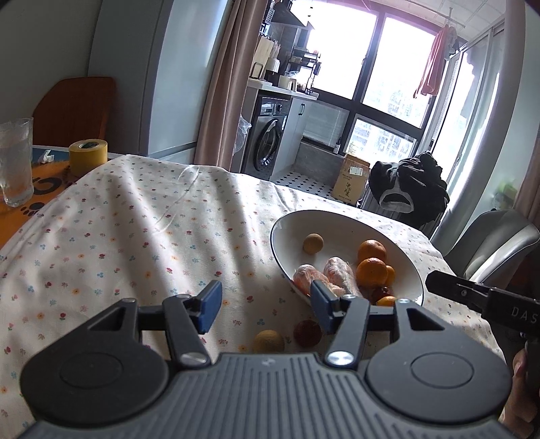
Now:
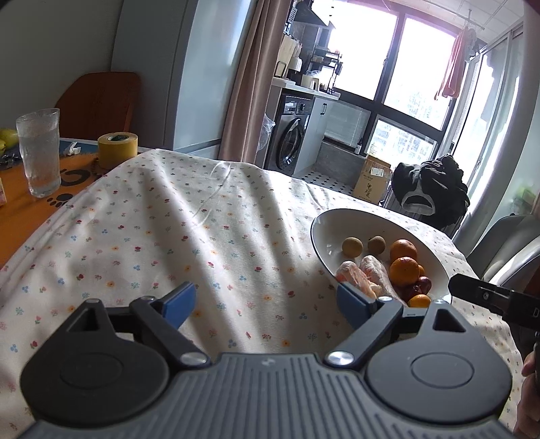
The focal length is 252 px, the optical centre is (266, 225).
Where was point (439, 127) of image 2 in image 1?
[419, 125]
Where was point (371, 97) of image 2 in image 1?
[350, 96]
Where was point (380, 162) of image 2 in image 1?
[359, 161]
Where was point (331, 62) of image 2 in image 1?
[310, 63]
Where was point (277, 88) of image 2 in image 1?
[253, 90]
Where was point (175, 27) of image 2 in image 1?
[150, 31]
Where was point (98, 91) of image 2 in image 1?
[75, 96]
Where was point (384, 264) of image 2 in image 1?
[351, 265]
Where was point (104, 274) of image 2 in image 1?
[70, 282]
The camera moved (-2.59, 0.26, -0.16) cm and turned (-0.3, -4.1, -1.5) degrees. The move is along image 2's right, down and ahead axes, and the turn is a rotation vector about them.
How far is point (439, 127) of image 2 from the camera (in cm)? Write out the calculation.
Match in image 1: (419, 125)
Lens distortion: too large to triangulate
Depth ≈ 205.0 cm
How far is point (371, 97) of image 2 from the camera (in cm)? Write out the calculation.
Match in image 1: (350, 96)
Lens distortion: too large to triangulate
Depth ≈ 233.8 cm
